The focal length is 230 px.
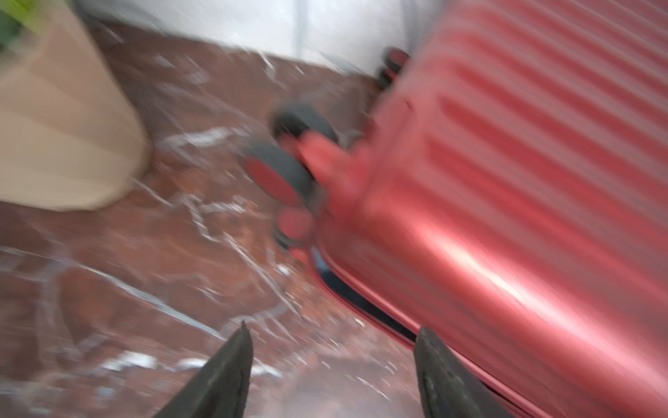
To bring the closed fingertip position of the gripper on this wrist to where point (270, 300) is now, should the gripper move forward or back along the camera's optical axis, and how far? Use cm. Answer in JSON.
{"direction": "forward", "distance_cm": 21.2}

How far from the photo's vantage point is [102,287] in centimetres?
28.0

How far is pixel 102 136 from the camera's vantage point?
0.748 feet

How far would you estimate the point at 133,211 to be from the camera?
311mm

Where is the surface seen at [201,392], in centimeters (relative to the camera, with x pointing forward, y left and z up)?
(6.4, 3.6, -4.7)

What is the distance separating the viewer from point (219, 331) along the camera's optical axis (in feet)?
0.94

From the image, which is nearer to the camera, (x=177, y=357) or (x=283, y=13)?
(x=177, y=357)

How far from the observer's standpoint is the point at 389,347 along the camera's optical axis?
31.5cm

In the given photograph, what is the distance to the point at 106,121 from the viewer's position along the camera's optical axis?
224 mm

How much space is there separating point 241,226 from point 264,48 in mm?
322

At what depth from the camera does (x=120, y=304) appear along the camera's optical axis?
27.8 centimetres

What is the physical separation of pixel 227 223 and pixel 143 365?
0.17m

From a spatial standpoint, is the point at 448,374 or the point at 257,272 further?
the point at 257,272

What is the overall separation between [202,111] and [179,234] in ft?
0.62

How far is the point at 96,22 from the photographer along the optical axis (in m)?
0.39

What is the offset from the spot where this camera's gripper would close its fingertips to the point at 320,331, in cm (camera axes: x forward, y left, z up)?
(21.2, 1.6, -10.1)

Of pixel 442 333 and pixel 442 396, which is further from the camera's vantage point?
pixel 442 333

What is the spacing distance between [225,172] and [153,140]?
0.372 ft

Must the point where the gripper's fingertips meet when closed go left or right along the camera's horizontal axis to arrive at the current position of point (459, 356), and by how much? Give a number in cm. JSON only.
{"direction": "right", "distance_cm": 8.5}

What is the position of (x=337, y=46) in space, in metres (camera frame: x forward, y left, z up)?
(0.437, -0.009, 0.281)

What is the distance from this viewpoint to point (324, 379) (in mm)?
291

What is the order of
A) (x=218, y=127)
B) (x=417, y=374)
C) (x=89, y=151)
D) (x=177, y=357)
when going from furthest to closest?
(x=218, y=127) → (x=177, y=357) → (x=89, y=151) → (x=417, y=374)

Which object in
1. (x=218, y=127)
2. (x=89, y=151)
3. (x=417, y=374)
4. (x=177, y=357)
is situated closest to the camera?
(x=417, y=374)

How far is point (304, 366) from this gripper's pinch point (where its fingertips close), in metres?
0.24

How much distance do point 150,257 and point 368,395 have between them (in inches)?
12.68

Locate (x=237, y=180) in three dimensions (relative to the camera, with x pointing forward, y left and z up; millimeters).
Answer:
(350, 143, 37)

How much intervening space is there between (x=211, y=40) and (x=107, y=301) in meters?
0.41
